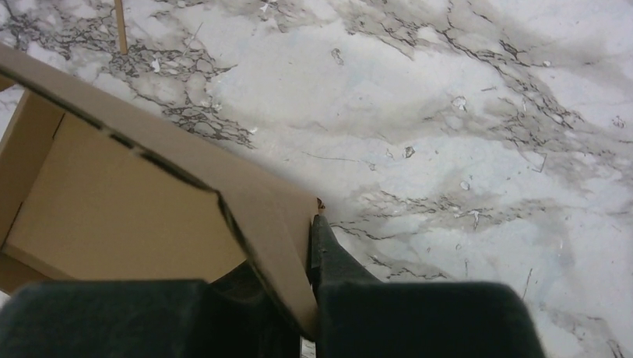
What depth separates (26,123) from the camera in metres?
0.222

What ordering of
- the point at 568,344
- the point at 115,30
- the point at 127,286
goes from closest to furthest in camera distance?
the point at 127,286 → the point at 568,344 → the point at 115,30

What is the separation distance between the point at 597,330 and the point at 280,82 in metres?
0.255

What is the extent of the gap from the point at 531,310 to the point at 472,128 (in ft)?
0.396

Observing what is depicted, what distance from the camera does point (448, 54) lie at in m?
0.218

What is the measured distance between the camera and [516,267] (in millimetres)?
210

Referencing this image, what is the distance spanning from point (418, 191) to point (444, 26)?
0.110 meters

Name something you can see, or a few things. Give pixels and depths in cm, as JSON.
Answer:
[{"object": "box", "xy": [130, 216], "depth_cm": 23.3}]

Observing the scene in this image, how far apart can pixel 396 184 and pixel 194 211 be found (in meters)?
0.135

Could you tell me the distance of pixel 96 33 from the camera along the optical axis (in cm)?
24.4

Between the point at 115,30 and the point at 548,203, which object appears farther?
the point at 115,30

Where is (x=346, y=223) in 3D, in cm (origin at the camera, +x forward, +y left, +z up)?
(22.2, -2.0, -2.9)

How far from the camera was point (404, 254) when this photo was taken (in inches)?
8.55

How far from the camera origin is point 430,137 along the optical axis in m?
0.218

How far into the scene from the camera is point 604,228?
20.5cm

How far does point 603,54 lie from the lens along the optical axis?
0.208 m

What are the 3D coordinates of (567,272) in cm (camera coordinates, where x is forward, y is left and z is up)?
(20.7, -15.7, -5.8)

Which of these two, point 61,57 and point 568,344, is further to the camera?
point 61,57
